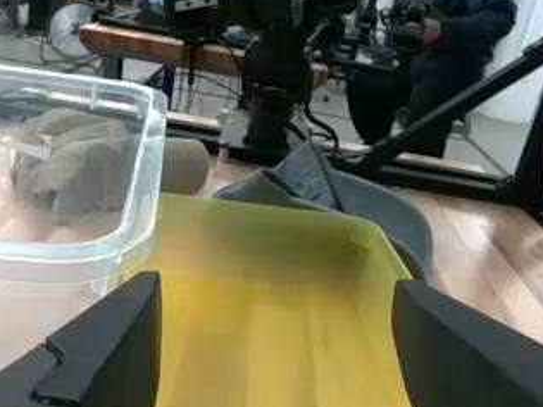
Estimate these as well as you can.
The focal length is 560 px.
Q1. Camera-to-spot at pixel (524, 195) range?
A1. 784mm

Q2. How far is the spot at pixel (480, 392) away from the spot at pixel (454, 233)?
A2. 593mm

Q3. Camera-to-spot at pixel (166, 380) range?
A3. 333mm

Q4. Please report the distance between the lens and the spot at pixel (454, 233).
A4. 643mm

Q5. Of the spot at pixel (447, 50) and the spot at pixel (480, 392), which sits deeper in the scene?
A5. The spot at pixel (447, 50)

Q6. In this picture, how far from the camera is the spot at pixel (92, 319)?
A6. 82mm

